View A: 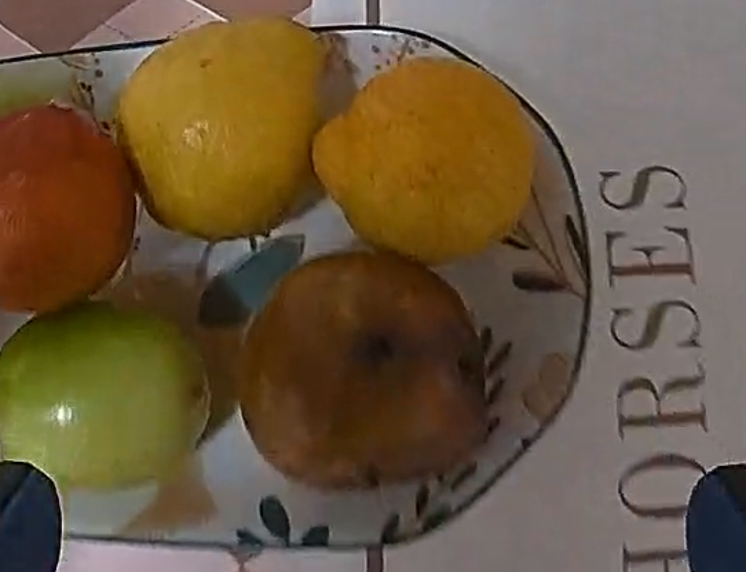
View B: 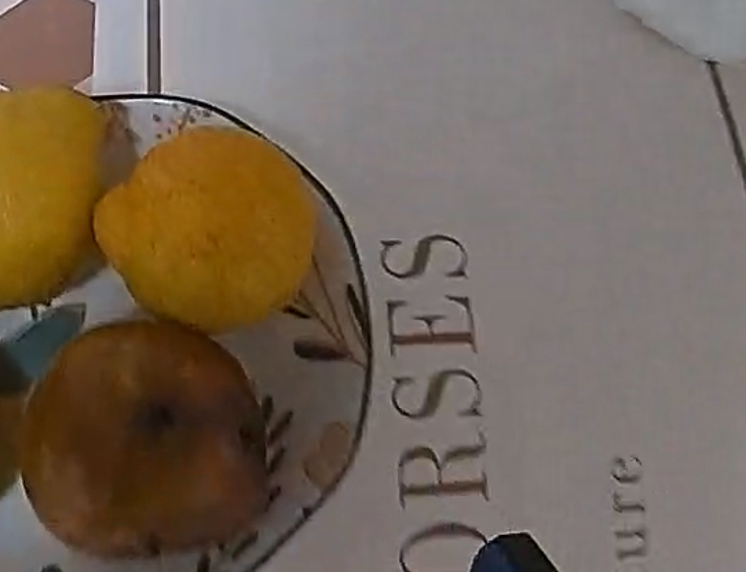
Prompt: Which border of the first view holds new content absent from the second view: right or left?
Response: Left

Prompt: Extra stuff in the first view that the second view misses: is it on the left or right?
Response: Left

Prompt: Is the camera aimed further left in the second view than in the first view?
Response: No

